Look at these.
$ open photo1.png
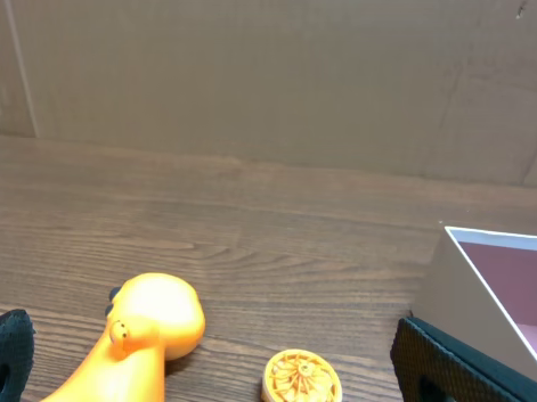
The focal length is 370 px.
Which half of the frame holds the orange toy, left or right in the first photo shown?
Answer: left
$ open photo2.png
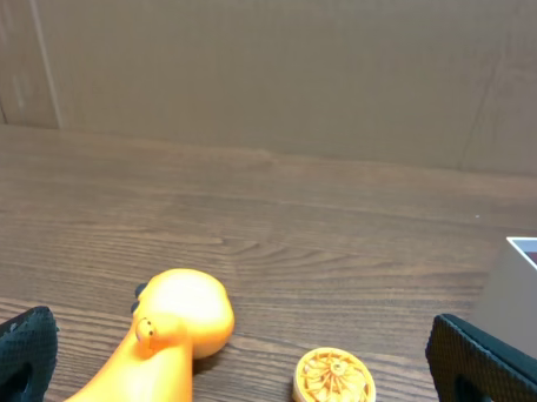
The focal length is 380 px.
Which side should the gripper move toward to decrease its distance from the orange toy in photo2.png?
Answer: left
